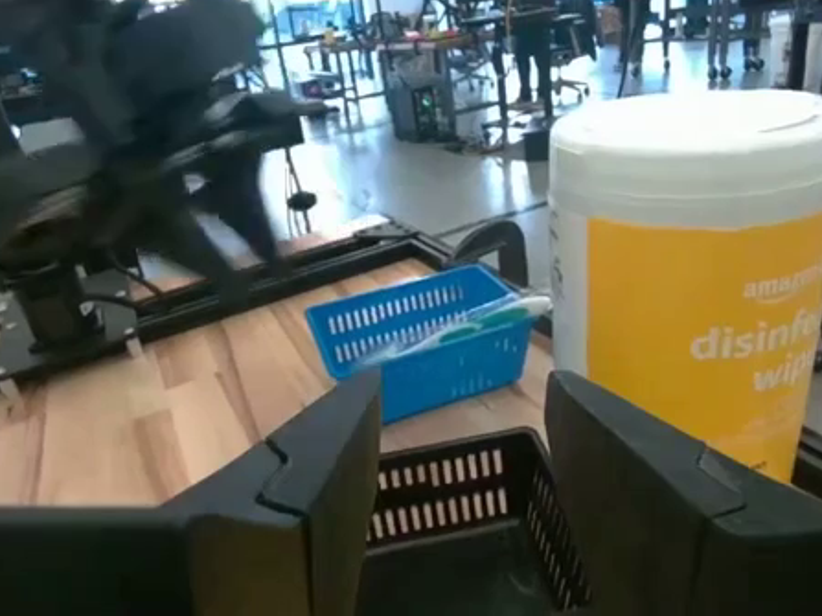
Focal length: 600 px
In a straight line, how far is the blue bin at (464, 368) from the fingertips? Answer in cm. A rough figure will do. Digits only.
32

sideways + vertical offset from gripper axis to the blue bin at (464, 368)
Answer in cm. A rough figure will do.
right 2 and down 15

